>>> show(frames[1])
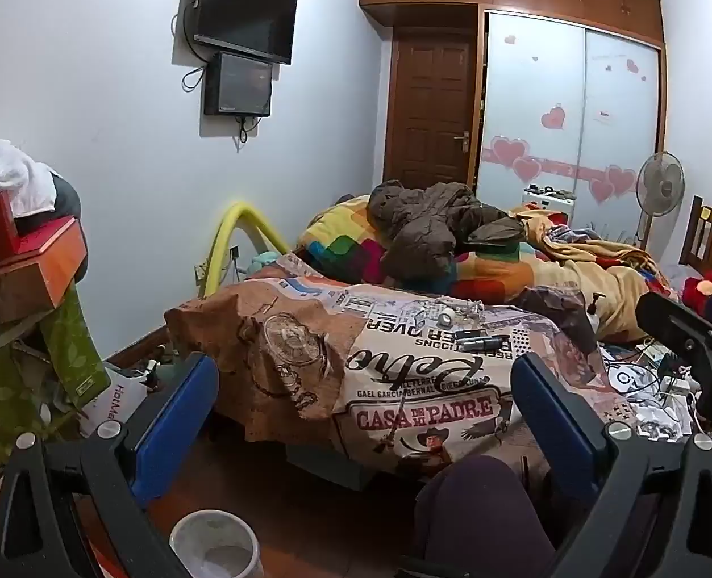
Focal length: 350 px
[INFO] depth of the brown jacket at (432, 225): 96.1 centimeters.
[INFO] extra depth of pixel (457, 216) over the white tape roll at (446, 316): 24.6 centimeters.
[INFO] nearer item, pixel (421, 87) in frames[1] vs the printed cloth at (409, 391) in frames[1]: The printed cloth at (409, 391) in frames[1].
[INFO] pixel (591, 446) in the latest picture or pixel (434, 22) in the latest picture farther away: Pixel (434, 22) in the latest picture.
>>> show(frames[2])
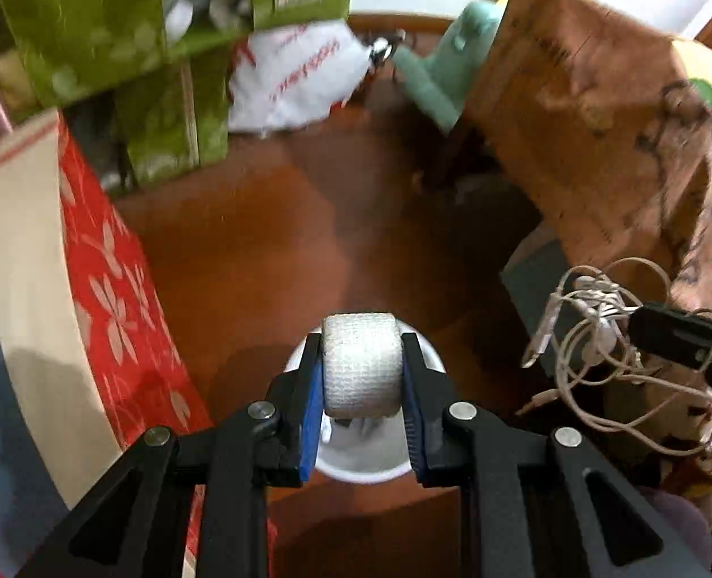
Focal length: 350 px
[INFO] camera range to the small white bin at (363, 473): 33.3 centimeters.
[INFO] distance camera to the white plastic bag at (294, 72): 55.4 centimeters.
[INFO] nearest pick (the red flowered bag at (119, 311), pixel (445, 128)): The red flowered bag at (119, 311).
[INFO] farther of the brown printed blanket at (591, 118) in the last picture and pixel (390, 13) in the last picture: Pixel (390, 13) in the last picture.
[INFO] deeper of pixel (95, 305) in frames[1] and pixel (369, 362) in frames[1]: Pixel (95, 305) in frames[1].
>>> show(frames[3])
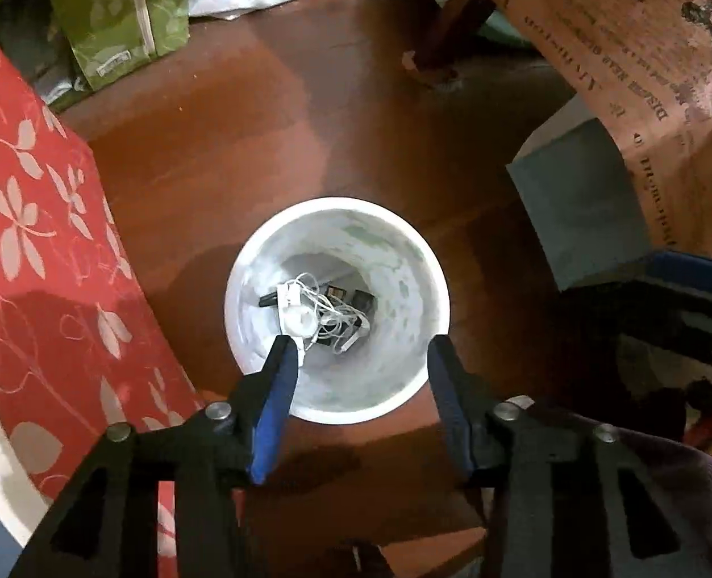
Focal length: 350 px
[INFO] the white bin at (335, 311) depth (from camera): 44.2 centimeters.
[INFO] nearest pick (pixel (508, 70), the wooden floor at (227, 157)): The wooden floor at (227, 157).
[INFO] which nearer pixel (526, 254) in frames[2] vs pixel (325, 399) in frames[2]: Pixel (325, 399) in frames[2].
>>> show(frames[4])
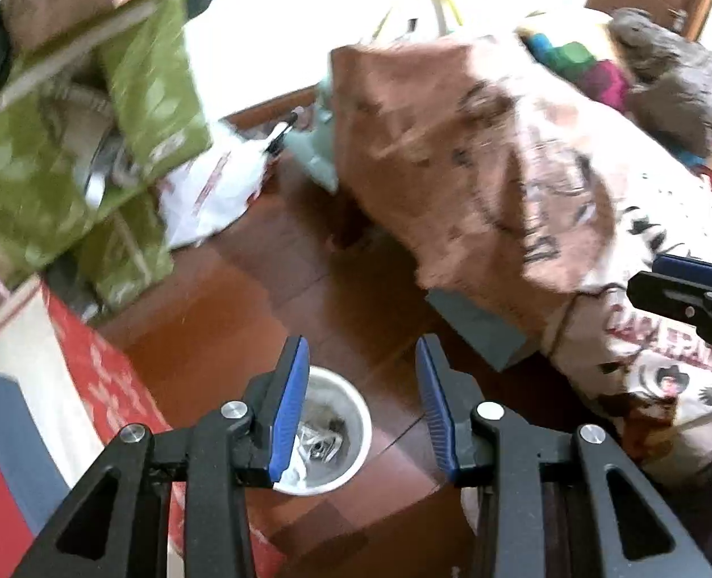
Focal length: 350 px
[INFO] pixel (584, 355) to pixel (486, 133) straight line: 29.6 centimeters.
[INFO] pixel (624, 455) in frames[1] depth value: 6.5 centimeters.
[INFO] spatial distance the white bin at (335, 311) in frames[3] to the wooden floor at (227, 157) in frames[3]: 25.9 centimeters.
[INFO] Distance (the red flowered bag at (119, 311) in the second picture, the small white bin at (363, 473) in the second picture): 29.1 centimeters.
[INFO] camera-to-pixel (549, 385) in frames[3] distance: 53.4 centimeters.
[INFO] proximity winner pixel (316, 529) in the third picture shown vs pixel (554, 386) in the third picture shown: Pixel (316, 529) in the third picture shown.
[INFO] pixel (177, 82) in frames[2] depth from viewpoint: 38.8 centimeters.
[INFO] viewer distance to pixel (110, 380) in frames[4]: 41.6 centimeters.
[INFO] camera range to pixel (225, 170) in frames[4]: 72.7 centimeters.
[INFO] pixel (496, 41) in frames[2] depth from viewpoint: 35.6 centimeters.
